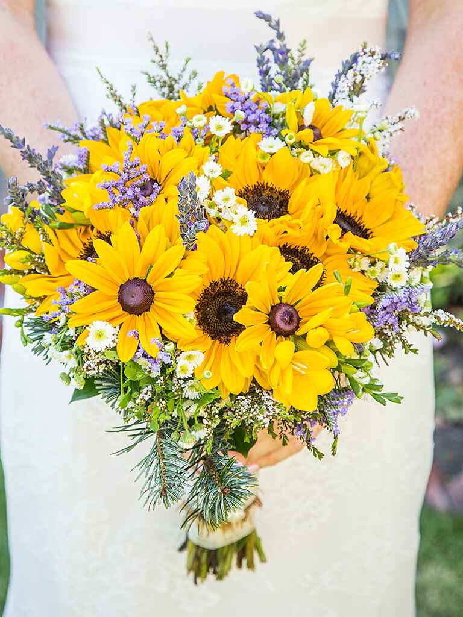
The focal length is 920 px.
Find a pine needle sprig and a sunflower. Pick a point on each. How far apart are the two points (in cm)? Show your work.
Pine needle sprig: pixel (215, 485), depth: about 66.1 cm
Sunflower: pixel (223, 305), depth: about 62.4 cm
Offset in the image plane: about 12.8 cm
Depth offset = 66.1 - 62.4 = 3.7 cm
Distance = sqrt(offset in the image plane^2 + depth offset^2) = sqrt(12.8^2 + 3.7^2) = 13.3 cm
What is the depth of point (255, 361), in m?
0.605
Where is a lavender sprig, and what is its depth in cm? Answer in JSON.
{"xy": [281, 60], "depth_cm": 72.1}
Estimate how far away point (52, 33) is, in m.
0.943
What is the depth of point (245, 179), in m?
0.653
